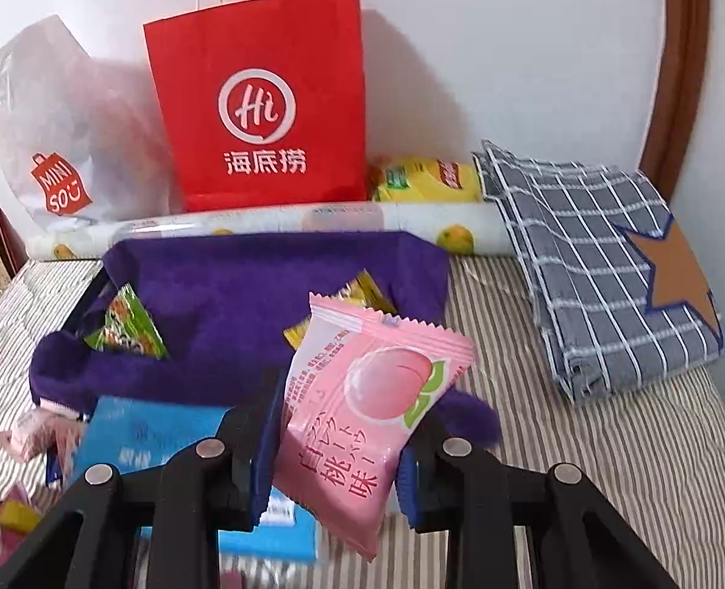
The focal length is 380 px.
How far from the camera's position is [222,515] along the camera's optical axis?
67 millimetres

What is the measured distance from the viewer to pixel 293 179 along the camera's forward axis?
1.307 ft

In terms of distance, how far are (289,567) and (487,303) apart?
0.935 feet

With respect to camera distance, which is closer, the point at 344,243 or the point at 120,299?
the point at 120,299

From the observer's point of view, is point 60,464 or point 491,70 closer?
point 60,464

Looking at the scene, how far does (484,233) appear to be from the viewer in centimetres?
38.2

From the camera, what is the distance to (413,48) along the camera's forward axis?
387mm

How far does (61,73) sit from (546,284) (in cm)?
54.5

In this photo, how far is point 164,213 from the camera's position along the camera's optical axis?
434 mm

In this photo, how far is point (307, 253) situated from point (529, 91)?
0.367m

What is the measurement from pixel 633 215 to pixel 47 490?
2.181ft

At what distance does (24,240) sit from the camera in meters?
0.583

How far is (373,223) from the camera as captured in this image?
37.7 centimetres

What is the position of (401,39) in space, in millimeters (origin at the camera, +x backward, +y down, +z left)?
(-379, -310, -54)

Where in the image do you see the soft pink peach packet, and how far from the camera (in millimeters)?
(368, 407), 95 millimeters

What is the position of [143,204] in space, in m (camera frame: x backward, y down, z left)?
(-0.405, -0.113, 0.275)

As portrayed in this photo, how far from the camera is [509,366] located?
29.6 cm

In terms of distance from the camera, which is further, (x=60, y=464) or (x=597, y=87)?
(x=597, y=87)
